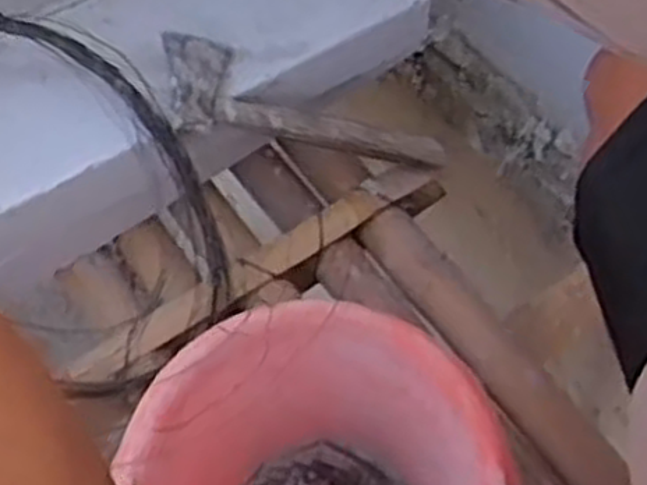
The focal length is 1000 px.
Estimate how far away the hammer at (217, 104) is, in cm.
101.8
